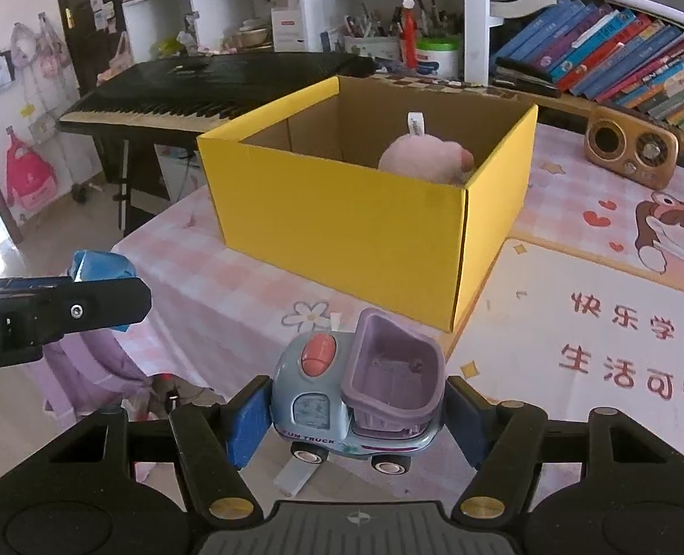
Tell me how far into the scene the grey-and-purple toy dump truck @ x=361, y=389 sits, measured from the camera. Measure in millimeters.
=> 118 mm
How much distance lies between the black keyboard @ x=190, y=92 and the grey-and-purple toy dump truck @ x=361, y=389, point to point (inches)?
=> 35.9 in
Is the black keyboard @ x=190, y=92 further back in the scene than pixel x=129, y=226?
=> nope
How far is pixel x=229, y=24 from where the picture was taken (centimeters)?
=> 110.7 cm
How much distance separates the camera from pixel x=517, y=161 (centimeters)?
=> 33.8 cm
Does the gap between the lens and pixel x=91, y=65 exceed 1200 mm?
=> yep
